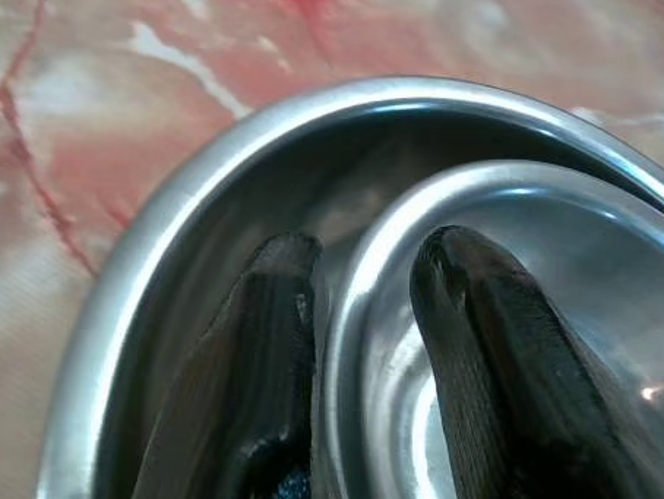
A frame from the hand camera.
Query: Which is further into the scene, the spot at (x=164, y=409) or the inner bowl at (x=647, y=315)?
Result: inner bowl at (x=647, y=315)
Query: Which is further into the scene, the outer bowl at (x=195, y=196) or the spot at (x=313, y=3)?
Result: spot at (x=313, y=3)
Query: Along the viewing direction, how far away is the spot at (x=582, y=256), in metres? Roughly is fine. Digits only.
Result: 0.15
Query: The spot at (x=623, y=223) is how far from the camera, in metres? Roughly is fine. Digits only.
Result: 0.14
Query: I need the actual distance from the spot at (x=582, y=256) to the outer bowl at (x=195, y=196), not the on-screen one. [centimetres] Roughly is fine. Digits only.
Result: 9
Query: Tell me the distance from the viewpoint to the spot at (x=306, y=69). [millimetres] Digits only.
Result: 199
